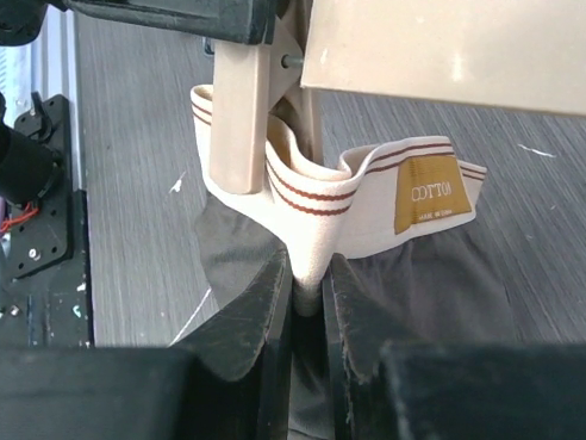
larger camera distance the spot at pixel column 349, row 355 or the spot at pixel column 515, row 254 - the spot at pixel column 515, row 254
distance camera to the spot at pixel column 549, row 168 - 0.331 meters
range delta the spot at pixel column 469, row 262 minus the spot at pixel column 317, row 264 - 0.196 meters
more distant: the spot at pixel column 344, row 334 or the spot at pixel column 54, row 203 - the spot at pixel column 54, row 203
